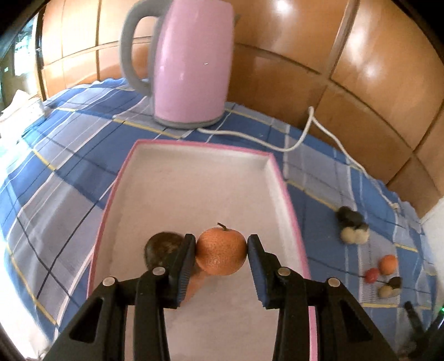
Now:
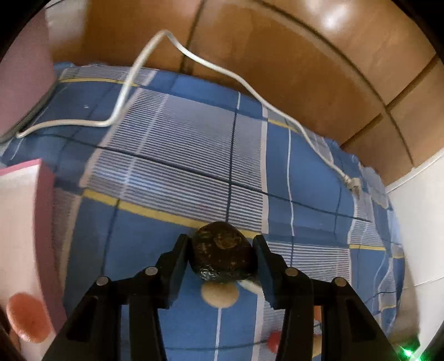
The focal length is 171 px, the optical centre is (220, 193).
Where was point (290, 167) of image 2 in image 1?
[362, 191]
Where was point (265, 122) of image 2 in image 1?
[348, 166]
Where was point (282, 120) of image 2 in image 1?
[356, 166]
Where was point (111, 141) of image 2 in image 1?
[288, 160]
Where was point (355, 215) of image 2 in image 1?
[396, 223]
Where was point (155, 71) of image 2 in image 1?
[289, 125]
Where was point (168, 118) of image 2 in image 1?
[309, 157]
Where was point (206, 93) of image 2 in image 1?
[319, 146]
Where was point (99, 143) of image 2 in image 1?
[283, 159]
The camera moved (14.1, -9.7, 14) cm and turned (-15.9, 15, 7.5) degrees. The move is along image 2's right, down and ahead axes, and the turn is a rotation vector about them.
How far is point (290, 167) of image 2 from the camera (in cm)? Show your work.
In image 1: (362, 191)
Lens distortion: too large to triangulate
Depth: about 20.8 cm
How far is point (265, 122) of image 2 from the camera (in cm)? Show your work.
In image 1: (348, 166)
Lens distortion: too large to triangulate
Depth: about 21.4 cm
